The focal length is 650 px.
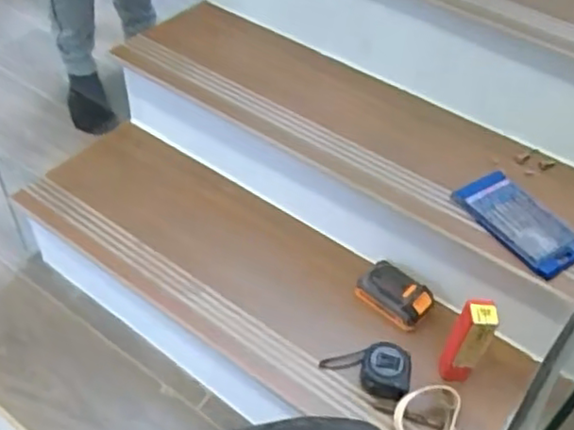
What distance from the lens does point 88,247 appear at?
1095 millimetres

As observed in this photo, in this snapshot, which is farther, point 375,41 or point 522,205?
point 375,41

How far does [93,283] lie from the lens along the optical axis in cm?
124.1

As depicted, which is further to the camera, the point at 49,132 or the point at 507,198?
the point at 49,132

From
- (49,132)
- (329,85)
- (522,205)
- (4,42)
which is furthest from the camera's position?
(4,42)

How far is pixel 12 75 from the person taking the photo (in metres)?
1.71

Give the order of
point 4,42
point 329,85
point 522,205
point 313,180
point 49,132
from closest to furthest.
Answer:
1. point 522,205
2. point 313,180
3. point 329,85
4. point 49,132
5. point 4,42

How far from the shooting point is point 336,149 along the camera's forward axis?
103.5 centimetres

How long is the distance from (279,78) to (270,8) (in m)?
0.14

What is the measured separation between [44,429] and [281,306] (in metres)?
0.45

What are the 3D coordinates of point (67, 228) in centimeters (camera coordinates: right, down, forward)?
(-37.8, 2.4, 112.9)

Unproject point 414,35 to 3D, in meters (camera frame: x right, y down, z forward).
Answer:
(0.215, -0.303, 1.087)

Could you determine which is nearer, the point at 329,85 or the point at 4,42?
the point at 329,85

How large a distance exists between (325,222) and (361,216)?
94mm

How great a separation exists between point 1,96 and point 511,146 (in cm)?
123.6

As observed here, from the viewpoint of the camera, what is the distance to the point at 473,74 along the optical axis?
107.2 cm

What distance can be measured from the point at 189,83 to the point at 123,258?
1.039ft

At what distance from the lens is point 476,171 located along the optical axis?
1.04 metres

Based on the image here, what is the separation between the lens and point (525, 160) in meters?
1.05

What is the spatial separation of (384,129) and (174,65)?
0.38 metres

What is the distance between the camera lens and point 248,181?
1.19m

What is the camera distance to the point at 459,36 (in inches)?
40.94

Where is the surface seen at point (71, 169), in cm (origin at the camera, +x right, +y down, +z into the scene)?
(-40.3, -8.6, 122.5)
